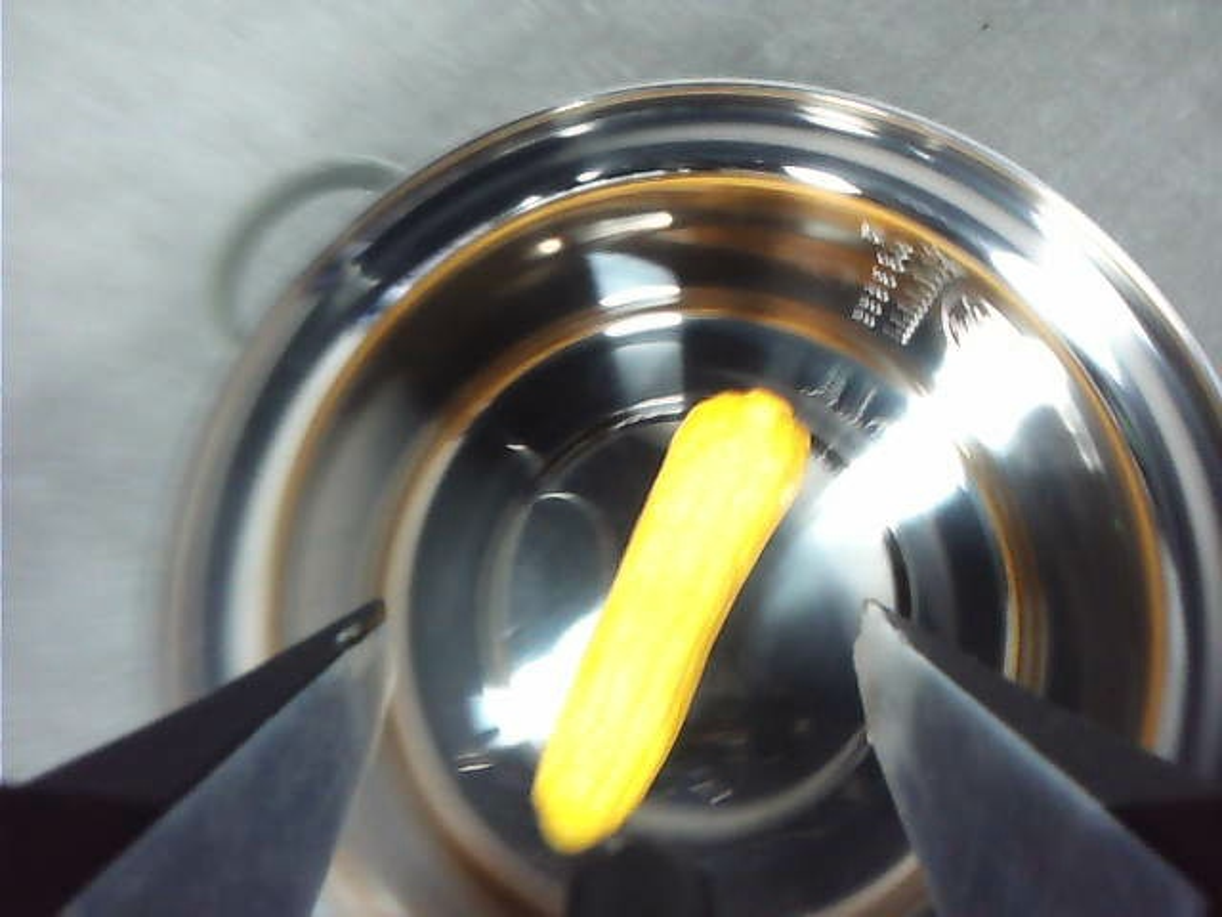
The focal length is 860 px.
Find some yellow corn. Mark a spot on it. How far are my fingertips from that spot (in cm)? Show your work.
Where the fingertips would meet: at (625, 622), depth: about 13.4 cm
Yellow corn: at (678, 591), depth: about 23.0 cm
Forward = object depth - fingertip depth = 23.0 - 13.4 = 9.6 cm
Right of the fingertips: about 1.4 cm
Down from the fingertips: about 1.0 cm
Distance = sqrt(forward^2 + right^2 + down^2) = sqrt(9.6^2 + 1.4^2 + 1.0^2) = 9.8 cm
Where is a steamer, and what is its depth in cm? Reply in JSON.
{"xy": [247, 480], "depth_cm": 19.7}
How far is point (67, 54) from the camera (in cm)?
40.1
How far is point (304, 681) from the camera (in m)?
0.10
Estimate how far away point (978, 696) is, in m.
0.10
